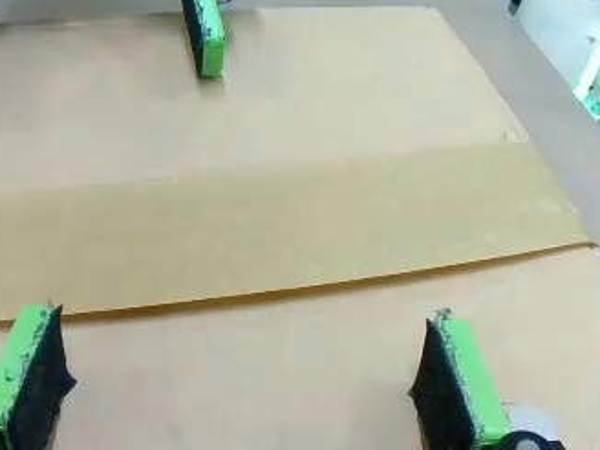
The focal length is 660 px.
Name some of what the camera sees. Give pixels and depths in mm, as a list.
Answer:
- cardboard lid [171, 434]: 141 mm

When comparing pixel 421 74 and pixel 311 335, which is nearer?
pixel 311 335

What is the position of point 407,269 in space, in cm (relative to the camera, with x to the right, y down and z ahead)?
(3.0, 1.3, 18.2)

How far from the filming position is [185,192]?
0.19 m

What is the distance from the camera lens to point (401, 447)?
0.477 feet

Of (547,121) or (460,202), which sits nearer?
(460,202)

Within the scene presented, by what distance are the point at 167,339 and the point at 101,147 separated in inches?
3.01

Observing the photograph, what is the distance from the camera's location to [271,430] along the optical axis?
0.477 feet

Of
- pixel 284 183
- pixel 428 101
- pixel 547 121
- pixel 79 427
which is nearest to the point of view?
pixel 79 427

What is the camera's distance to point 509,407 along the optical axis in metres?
0.12

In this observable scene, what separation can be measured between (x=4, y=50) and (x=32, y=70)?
21mm

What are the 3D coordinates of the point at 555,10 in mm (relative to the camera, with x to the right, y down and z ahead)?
(262, -208, 611)

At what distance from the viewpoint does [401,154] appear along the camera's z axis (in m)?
0.21

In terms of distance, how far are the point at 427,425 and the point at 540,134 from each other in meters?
0.31

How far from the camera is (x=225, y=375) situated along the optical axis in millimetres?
154

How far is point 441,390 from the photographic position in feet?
0.42

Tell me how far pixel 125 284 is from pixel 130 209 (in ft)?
0.09

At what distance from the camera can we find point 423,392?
0.15m
